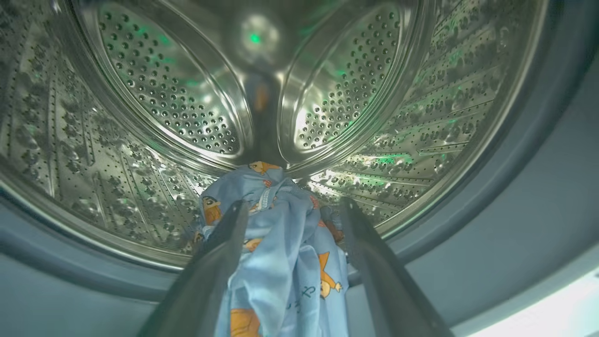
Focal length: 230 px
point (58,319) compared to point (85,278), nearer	Point (58,319)
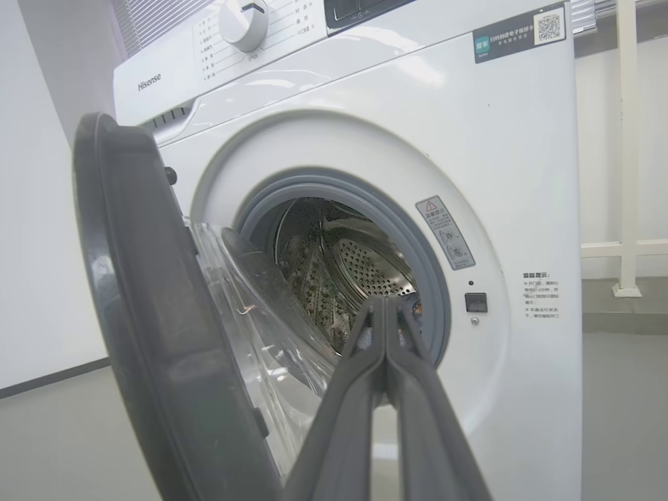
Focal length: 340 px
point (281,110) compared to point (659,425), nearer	Point (281,110)
